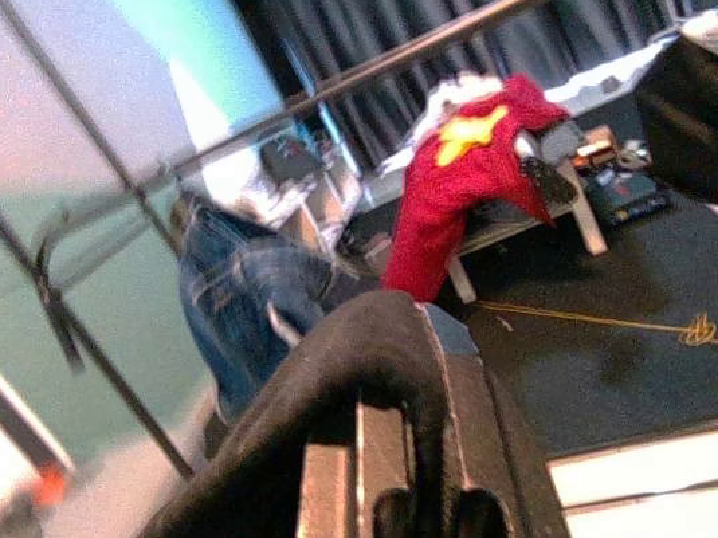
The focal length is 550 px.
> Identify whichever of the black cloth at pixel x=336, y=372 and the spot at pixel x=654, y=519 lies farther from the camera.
The spot at pixel x=654, y=519
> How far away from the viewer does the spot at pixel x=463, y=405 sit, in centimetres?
~7.5 centimetres
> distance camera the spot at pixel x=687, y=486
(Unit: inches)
~36.8 inches
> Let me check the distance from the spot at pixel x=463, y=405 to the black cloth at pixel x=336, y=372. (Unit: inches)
~0.7 inches
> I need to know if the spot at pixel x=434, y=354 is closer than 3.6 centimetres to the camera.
Nope
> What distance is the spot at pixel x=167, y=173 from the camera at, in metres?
~0.608 metres
